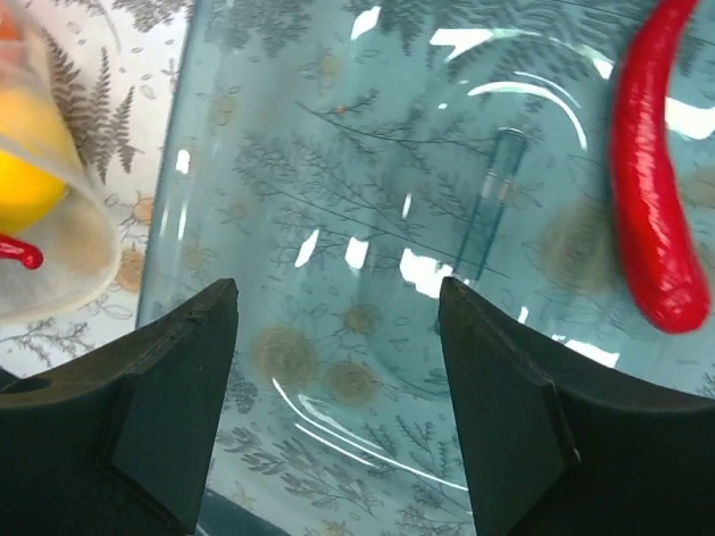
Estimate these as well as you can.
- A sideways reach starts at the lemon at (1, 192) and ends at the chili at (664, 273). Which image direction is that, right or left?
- right
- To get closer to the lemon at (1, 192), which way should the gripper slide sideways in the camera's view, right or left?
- left
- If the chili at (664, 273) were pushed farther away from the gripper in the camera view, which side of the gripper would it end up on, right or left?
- right
